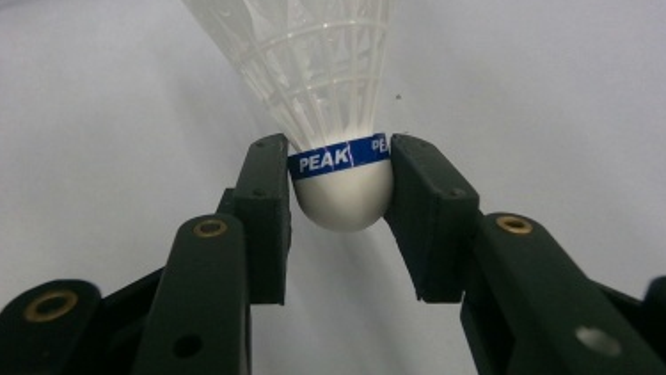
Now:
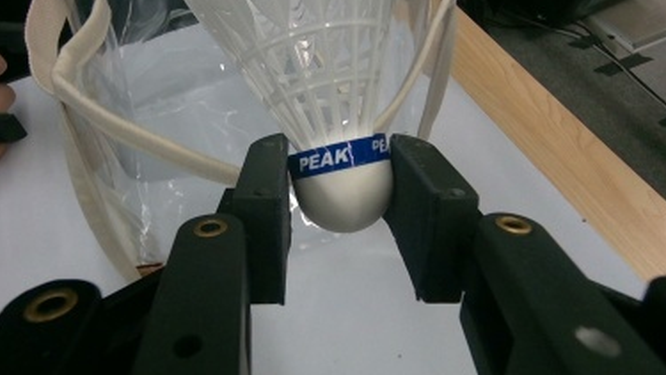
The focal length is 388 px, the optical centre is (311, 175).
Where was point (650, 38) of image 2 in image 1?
out of view
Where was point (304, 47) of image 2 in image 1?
moved
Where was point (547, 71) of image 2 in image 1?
out of view
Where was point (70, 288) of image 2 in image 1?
on the gripper
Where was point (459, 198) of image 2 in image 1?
on the gripper
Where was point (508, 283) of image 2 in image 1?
on the gripper
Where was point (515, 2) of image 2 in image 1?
out of view
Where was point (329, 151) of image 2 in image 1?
moved
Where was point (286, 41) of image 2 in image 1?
moved
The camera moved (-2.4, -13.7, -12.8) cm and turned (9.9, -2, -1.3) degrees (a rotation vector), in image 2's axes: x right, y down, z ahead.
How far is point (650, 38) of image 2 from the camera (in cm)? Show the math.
In image 1: out of view, so can't triangulate
Depth by eye ≈ 132.7 cm
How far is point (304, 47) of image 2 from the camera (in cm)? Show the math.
In image 1: it moved, so can't triangulate
Depth by eye ≈ 9.5 cm
